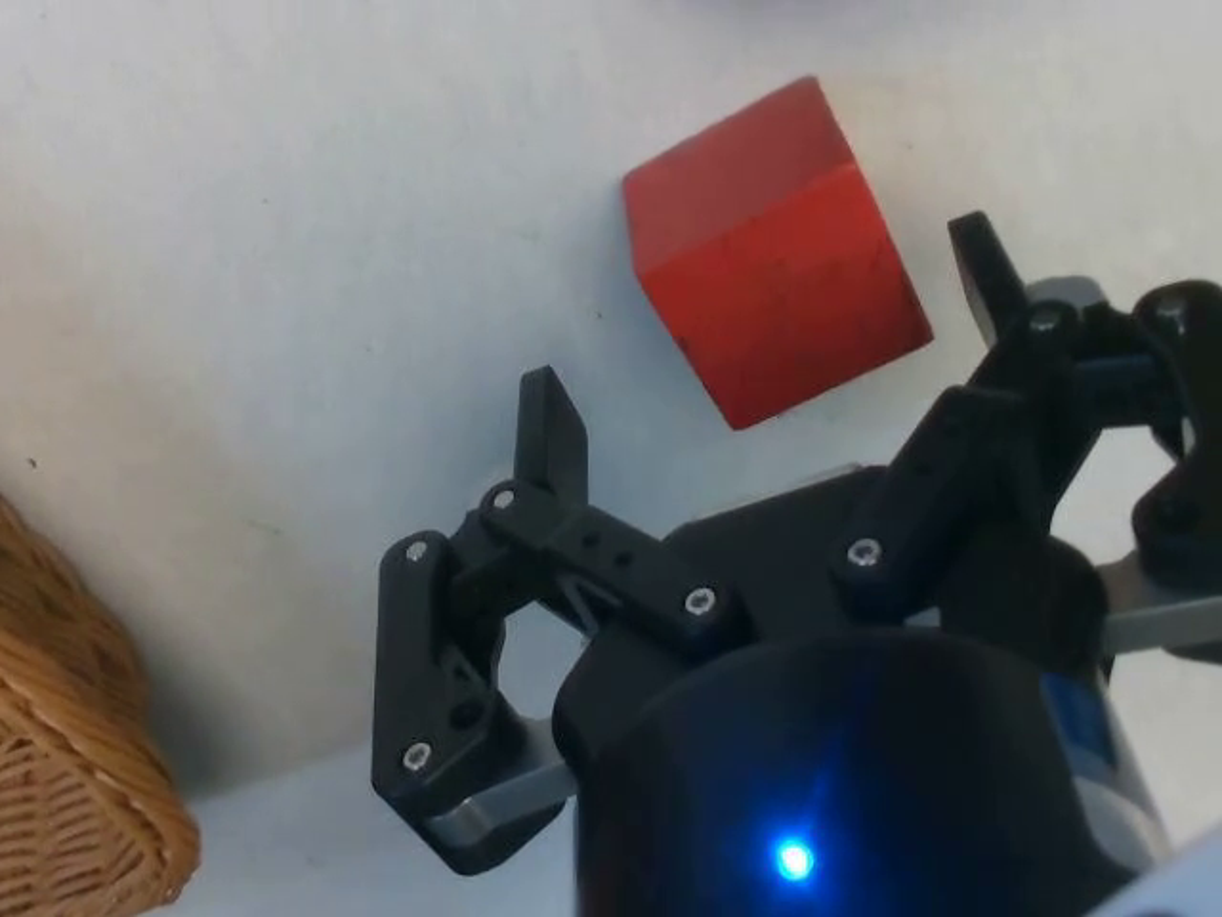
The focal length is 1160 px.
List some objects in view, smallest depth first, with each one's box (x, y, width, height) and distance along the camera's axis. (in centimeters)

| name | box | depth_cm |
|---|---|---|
| red block | [624, 78, 308, 350] | 23.5 |
| brown wicker basket | [0, 499, 199, 418] | 35.3 |

